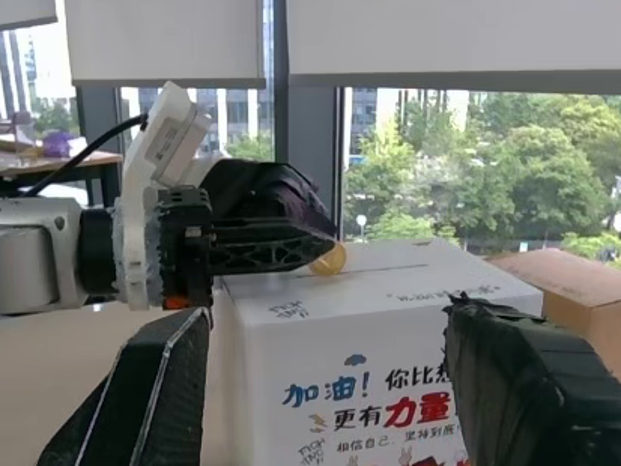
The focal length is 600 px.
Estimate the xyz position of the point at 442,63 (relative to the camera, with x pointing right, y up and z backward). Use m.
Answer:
(0.194, 0.250, -0.915)

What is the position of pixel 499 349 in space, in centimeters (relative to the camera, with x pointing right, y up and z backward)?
(2.6, -1.6, -8.2)

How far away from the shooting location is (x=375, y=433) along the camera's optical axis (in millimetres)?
294

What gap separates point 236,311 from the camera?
28.7cm

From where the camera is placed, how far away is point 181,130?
0.961 feet

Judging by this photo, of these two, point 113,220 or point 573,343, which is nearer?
point 573,343

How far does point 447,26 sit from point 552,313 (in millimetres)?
571

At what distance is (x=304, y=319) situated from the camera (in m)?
0.28

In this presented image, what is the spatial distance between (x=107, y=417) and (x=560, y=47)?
78.9 cm

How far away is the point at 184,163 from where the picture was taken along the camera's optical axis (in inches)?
11.89

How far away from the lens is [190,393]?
0.08 metres

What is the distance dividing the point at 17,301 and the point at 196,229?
93mm

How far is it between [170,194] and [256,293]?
0.218 ft

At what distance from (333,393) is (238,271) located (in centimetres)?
7.8

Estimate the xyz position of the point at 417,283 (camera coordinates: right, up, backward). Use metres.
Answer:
(0.056, -0.027, -0.318)

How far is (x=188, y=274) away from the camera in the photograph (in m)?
0.29

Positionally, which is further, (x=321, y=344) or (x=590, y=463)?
(x=321, y=344)

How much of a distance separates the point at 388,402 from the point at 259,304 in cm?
8.0

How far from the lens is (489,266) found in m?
0.34

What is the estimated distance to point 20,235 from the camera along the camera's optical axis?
0.27 metres
